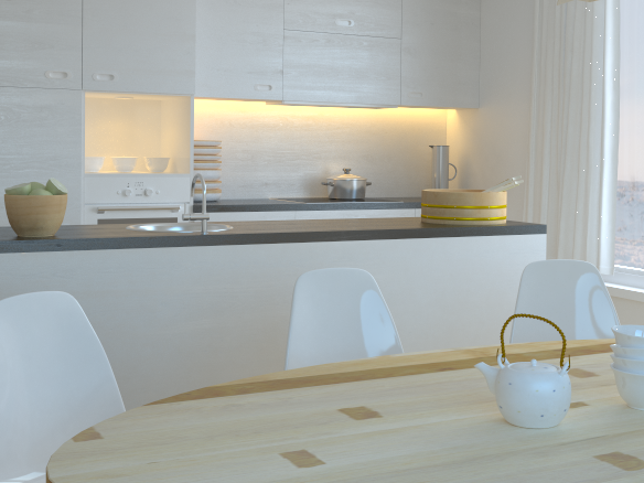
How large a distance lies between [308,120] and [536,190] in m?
1.53

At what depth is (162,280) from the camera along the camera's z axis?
11.3 ft

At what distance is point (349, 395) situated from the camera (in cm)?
213

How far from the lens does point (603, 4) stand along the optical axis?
17.0ft

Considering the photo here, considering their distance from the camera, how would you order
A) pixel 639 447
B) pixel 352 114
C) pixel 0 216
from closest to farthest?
1. pixel 639 447
2. pixel 0 216
3. pixel 352 114

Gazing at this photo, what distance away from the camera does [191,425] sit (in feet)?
6.23

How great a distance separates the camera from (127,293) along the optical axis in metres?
3.39

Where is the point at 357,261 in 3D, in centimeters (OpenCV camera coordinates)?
(14, 8, 377)

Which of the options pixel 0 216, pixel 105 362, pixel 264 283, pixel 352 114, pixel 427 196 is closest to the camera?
pixel 105 362

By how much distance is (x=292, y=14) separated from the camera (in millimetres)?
5710

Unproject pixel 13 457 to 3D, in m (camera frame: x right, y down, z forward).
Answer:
(-0.69, 0.48, 2.28)

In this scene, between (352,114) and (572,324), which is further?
(352,114)

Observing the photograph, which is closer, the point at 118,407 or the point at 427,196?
the point at 118,407

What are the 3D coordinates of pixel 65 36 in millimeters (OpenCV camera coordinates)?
(-1296, -1038, 4972)

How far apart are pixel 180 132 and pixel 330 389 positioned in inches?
139

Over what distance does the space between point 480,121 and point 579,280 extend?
10.6 ft

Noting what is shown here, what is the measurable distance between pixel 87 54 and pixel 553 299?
2909 mm

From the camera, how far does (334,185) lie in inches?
241

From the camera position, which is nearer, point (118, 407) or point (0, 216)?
point (118, 407)

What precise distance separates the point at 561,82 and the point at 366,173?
1.54 m

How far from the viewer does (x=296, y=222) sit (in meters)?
4.16

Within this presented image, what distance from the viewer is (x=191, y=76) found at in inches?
208

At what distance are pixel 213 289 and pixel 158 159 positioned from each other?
2140 millimetres
